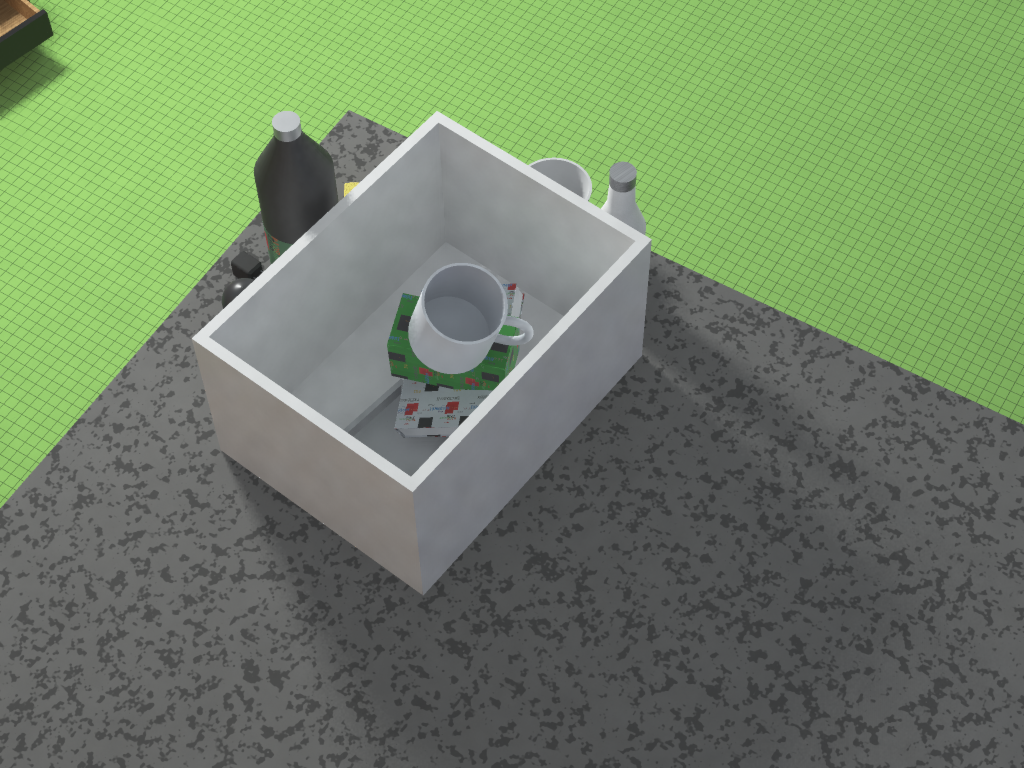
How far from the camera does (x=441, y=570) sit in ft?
6.663

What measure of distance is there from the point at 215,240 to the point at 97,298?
239 mm

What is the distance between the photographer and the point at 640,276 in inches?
80.67

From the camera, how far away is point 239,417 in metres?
2.017

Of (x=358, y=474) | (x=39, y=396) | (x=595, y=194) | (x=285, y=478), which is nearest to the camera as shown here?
(x=358, y=474)

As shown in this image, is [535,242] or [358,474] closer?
[358,474]

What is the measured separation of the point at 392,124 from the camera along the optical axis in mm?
3589

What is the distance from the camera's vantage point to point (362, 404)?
2.160m

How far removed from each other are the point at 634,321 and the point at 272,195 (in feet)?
1.402

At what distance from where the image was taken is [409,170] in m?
2.116

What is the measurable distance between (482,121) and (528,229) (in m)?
1.485

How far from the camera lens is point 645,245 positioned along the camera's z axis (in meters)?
2.011

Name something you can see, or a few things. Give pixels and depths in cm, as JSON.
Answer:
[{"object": "mug", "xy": [461, 319], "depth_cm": 203.8}]

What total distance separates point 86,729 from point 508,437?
53.3cm

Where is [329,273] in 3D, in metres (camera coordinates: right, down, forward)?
(-0.204, -0.123, 2.091)

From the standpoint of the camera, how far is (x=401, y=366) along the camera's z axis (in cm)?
208.2

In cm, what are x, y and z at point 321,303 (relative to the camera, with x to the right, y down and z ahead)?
(-21.5, -9.1, 211.3)

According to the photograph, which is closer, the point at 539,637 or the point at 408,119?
the point at 539,637
